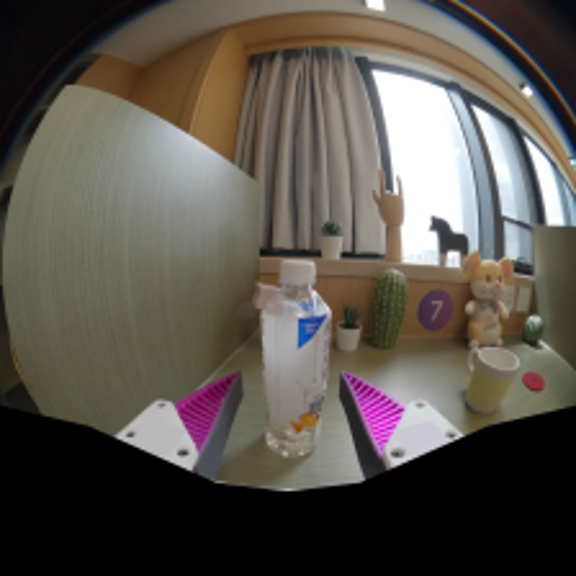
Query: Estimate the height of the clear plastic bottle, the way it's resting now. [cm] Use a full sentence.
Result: The clear plastic bottle rises 21.3 cm from the work surface.
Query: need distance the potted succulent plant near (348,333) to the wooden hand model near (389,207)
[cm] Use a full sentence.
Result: The vector from the potted succulent plant near (348,333) to the wooden hand model near (389,207) has a length of 39.6 cm.
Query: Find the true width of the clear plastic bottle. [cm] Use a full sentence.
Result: The clear plastic bottle is roughly 5.6 cm across.
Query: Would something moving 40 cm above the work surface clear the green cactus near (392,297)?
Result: Yep
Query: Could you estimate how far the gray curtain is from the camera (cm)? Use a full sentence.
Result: The gray curtain lies at roughly 77.0 cm from the camera.
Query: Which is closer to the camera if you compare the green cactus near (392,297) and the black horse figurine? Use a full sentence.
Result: In the depth comparison of the green cactus near (392,297) and the black horse figurine, the closer one is the green cactus.
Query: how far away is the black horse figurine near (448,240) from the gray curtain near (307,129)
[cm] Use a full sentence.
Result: distance from the gray curtain near (307,129) to the black horse figurine near (448,240) is roughly 69.6 cm
